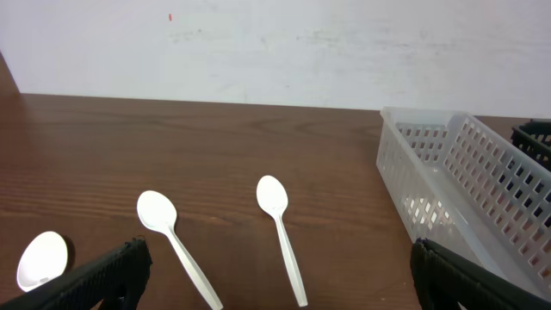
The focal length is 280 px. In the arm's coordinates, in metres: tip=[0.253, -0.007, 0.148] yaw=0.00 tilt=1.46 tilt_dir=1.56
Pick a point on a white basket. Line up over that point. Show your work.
White basket: pixel (469, 188)
Where the gripper would land: below the image
Gap right in the image ≈ 0.259 m
Gap up in the image ≈ 0.220 m
Image right, in the arm's axes = (cos(yaw), sin(yaw)) = (cos(0.00), sin(0.00)) = (1.000, 0.000)
Image up, in the arm's axes = (-sin(yaw), cos(yaw)) = (0.000, 1.000)
Move = gap right × image right + gap up × image up = 0.259 × (1.000, 0.000) + 0.220 × (0.000, 1.000) = (0.259, 0.220) m
New position = tip + move = (0.253, -0.007) + (0.259, 0.220) = (0.512, 0.213) m
Length of the move = √(0.259² + 0.220²) = 0.340 m
Lined up before moving (within 0.02 m)? 0.340 ≥ 0.02, so no
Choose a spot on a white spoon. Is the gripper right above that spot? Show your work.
White spoon: pixel (43, 263)
Where the gripper would land: below the image
Gap right in the image ≈ -0.205 m
Gap up in the image ≈ 0.098 m
Image right, in the arm's axes = (cos(yaw), sin(yaw)) = (cos(0.00), sin(0.00)) = (1.000, 0.000)
Image up, in the arm's axes = (-sin(yaw), cos(yaw)) = (0.000, 1.000)
Move = gap right × image right + gap up × image up = -0.205 × (1.000, 0.000) + 0.098 × (0.000, 1.000) = (-0.205, 0.098) m
New position = tip + move = (0.253, -0.007) + (-0.205, 0.098) = (0.048, 0.091) m
Length of the move = √((-0.205)² + 0.098²) = 0.227 m
Lined up (within 0.02 m)? 0.227 ≥ 0.02, so no
